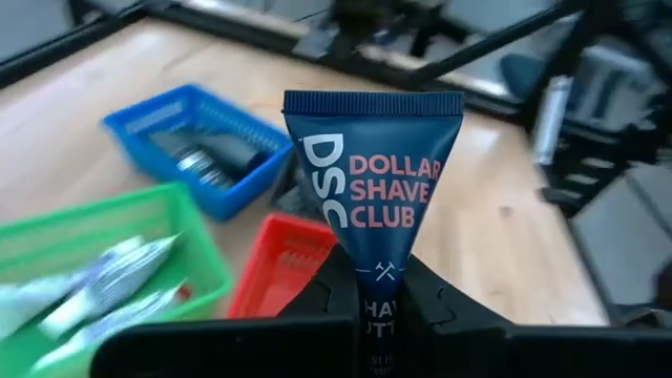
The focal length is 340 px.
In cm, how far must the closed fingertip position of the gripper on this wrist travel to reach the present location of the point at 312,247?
19.3

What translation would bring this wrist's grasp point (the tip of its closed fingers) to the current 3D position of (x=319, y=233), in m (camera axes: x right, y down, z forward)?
(-0.026, 0.015, 0.176)

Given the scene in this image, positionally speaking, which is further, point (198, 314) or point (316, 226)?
point (316, 226)

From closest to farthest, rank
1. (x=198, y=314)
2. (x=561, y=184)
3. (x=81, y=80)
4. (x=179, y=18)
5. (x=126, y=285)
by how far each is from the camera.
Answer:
(x=198, y=314)
(x=126, y=285)
(x=81, y=80)
(x=179, y=18)
(x=561, y=184)

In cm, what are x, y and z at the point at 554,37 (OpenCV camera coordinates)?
(36.9, -26.5, 57.5)

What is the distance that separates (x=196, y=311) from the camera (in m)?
0.22

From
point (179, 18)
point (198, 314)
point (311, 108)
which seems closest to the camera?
point (311, 108)

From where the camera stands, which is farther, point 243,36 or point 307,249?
point 243,36

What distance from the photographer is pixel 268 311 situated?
282mm

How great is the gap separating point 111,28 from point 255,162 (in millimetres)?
415

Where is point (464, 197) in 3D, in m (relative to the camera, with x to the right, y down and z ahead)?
(0.170, 0.007, 0.459)

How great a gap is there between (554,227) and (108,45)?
2.324ft

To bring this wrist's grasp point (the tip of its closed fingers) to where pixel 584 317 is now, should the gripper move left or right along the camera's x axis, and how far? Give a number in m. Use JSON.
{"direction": "right", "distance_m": 0.250}

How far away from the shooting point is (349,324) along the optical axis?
0.04 meters

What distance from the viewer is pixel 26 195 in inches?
12.14

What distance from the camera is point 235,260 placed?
0.31 metres

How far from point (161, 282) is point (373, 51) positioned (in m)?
0.61

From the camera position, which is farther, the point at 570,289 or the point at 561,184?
the point at 561,184

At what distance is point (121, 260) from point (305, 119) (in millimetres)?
247

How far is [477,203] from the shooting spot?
0.46 m

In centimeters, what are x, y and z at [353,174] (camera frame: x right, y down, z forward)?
(0.3, -0.4, 7.8)

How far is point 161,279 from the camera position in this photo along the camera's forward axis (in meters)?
0.28

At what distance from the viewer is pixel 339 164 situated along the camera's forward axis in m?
0.08

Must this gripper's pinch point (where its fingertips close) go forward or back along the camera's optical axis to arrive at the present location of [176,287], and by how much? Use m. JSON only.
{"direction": "forward", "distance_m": 0.144}

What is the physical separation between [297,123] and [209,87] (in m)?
0.48

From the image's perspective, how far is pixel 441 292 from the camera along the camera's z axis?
0.229ft

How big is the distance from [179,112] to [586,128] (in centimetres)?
74.4
